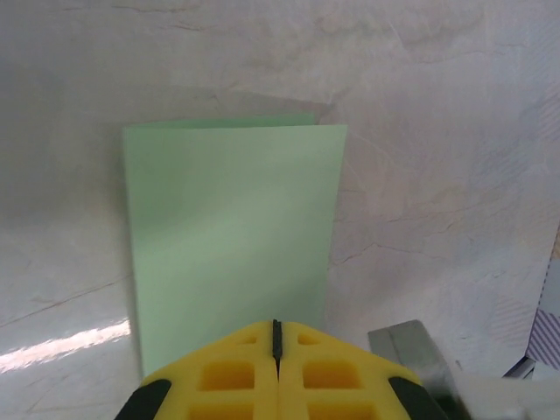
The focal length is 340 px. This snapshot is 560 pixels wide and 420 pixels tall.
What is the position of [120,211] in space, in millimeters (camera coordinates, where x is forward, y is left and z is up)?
(121, 55, 0)

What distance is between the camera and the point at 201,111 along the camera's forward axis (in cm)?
13.1

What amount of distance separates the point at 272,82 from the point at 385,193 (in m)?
0.10

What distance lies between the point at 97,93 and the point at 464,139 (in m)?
0.25

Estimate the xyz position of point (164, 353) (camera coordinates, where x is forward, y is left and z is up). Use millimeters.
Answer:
(144, 47, -60)

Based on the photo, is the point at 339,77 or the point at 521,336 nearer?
the point at 339,77

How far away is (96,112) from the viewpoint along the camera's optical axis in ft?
0.36

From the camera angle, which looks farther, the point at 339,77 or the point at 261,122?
the point at 339,77

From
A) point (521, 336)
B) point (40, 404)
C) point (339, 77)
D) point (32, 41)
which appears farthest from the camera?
point (521, 336)

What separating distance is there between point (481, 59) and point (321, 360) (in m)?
0.26

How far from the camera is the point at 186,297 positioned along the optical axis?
143 mm

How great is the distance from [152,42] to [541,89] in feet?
1.19

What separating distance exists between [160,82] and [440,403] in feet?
0.45

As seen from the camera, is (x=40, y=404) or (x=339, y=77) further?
(x=339, y=77)

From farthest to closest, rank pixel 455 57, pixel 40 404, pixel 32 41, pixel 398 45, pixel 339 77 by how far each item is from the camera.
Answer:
pixel 455 57, pixel 398 45, pixel 339 77, pixel 40 404, pixel 32 41

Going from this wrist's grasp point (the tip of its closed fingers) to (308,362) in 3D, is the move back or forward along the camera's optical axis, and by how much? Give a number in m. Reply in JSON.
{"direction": "back", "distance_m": 0.024}

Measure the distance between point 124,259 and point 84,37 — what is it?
74mm

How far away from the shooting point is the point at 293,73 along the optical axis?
0.497ft

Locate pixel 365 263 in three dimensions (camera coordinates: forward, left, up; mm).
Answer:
(216, -57, -33)

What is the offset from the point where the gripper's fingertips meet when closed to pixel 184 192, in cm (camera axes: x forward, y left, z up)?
(3.7, 3.5, 4.2)

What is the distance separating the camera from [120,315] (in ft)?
0.43

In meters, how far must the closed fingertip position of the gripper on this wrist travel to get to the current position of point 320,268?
0.10

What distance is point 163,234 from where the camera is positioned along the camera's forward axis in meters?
0.13

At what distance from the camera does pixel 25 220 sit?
0.10 meters

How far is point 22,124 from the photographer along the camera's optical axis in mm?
99

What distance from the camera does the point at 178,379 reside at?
63 millimetres

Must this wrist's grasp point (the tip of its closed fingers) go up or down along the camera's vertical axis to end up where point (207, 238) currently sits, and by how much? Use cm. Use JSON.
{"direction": "up", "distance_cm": 2.4}
